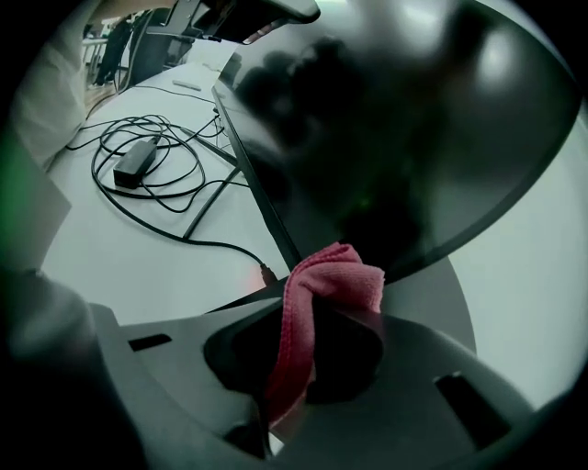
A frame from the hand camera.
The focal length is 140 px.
<question>depth of the cloth seen at (324,283)</question>
<answer>About 9.9 cm.</answer>
<question>I'd like to know which is nearer the camera: the spot at (185,194) or the spot at (315,274).</question>
<answer>The spot at (315,274).</answer>
<question>the depth at the spot at (321,255)?</question>
<answer>About 10.7 cm.</answer>
<question>Quick check: how far is the spot at (292,338) from the spot at (185,194)?</question>
<answer>About 25.0 cm.</answer>
<question>The spot at (294,243) or the spot at (292,338), which one's closer?</question>
<answer>The spot at (292,338).</answer>
<question>Would you say the spot at (324,279) sits under 4 cm away from the camera?</question>
<answer>No.</answer>
<question>How far does the camera sit from the spot at (175,187)?</question>
<answer>About 18.1 cm.</answer>
